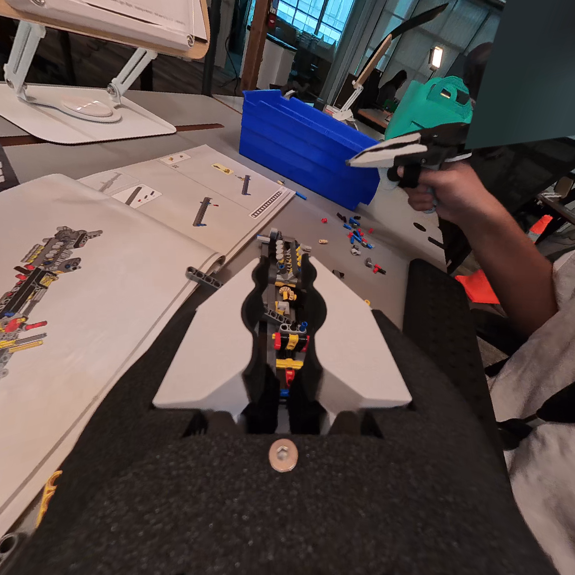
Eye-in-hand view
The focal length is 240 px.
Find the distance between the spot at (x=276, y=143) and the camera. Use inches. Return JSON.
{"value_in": 17.9}
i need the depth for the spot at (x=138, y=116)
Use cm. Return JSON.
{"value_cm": 43.3}
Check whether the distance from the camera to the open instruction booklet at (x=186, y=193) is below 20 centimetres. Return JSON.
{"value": false}
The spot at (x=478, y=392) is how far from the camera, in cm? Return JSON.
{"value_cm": 24.5}
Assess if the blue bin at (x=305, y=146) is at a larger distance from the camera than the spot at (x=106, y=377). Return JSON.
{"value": true}
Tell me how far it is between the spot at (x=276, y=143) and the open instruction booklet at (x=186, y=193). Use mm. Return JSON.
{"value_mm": 224}
